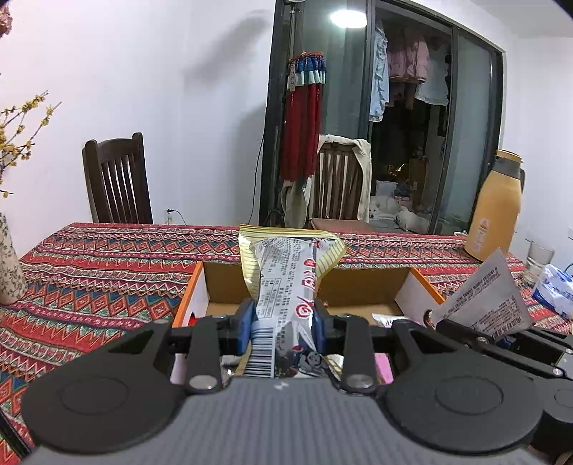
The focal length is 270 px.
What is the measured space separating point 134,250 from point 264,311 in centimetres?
48.9

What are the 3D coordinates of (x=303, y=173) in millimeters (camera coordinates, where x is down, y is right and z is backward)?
(-379, 122, -1525)

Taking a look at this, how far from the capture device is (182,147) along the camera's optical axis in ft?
5.623

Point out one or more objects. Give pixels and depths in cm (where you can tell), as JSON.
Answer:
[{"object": "open cardboard box", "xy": [358, 286], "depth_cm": 39.9}, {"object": "silver-and-gold snack bar", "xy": [287, 283]}, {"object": "counter", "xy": [107, 265], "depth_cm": 44.8}]

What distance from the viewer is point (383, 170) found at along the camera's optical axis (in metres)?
3.582

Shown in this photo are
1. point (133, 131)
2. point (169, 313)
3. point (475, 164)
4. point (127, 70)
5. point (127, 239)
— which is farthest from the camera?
point (475, 164)

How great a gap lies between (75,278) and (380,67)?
2785mm

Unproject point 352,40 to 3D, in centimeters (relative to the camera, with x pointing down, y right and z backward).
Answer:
(-158.5, 55.3, -165.1)

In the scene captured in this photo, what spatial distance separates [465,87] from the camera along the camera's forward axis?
178.4 cm

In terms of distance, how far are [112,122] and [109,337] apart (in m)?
0.860

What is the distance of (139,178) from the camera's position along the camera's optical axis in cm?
102.0

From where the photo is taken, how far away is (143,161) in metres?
1.026

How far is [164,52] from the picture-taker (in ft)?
3.583

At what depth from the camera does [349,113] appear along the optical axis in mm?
1898

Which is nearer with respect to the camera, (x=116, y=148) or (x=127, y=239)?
(x=127, y=239)

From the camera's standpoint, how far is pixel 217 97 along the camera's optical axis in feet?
5.340

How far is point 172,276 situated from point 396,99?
11.117 feet

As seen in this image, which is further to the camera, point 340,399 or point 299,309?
point 299,309
